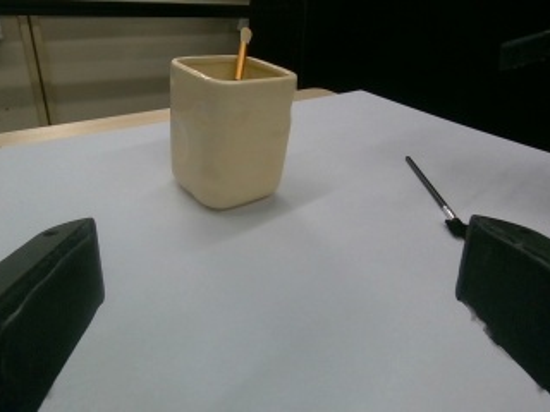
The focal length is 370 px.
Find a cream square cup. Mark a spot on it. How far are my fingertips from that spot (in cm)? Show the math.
Where the fingertips would meet: pixel (277, 227), depth ≈ 11.2 cm
Cream square cup: pixel (231, 114), depth ≈ 26.5 cm
Forward = object depth − fingertip depth = 26.5 − 11.2 = 15.3 cm
Right of the fingertips ≈ -1.8 cm
Down from the fingertips ≈ -7.2 cm
Straight-line distance = √(forward² + right² + down²) = √(15.3² + (-1.8)² + (-7.2)²) = 17.0 cm
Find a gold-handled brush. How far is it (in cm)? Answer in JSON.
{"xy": [246, 35], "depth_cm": 33.0}
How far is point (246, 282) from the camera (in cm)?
25.0
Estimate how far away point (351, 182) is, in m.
0.386
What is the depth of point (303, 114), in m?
0.557
